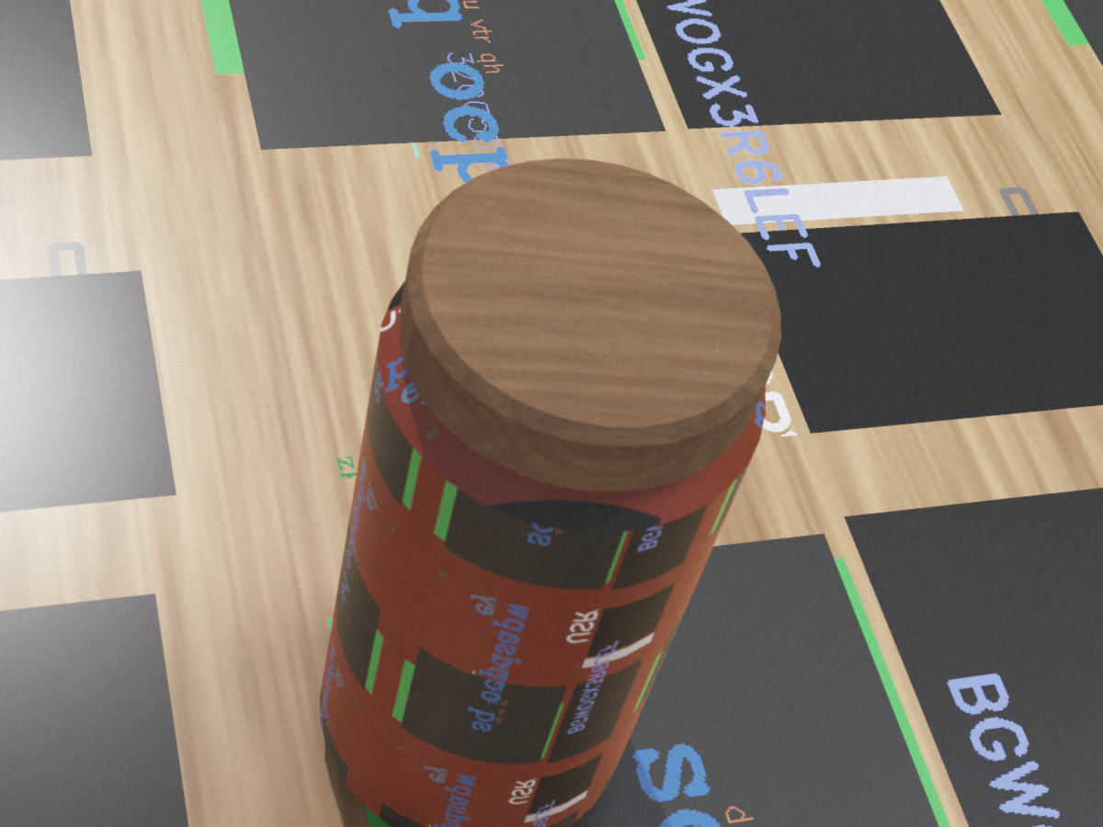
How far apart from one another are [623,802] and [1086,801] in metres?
0.102

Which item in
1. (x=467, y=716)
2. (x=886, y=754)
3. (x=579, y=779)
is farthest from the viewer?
(x=886, y=754)

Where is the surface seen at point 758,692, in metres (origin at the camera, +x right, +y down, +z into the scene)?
(0.045, 0.060, 0.404)

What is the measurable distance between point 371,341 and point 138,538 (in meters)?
0.078

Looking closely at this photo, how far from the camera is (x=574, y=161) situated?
0.974 feet

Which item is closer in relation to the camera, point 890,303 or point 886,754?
point 886,754

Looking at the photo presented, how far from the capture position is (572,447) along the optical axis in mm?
266

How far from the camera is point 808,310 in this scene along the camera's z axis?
477mm

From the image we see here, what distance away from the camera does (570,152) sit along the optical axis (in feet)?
1.629

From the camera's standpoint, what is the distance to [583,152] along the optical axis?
498 mm

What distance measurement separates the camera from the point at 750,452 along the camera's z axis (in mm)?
292

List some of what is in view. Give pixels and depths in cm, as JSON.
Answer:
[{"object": "jar", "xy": [539, 488], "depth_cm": 27.6}]

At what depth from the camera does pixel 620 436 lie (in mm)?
265

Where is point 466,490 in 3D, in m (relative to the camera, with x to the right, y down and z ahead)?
(-0.013, 0.011, 0.278)

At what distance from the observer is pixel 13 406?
41.5 centimetres

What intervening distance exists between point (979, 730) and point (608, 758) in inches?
3.88

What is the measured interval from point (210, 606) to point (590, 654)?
115mm

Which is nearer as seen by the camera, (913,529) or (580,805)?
(580,805)
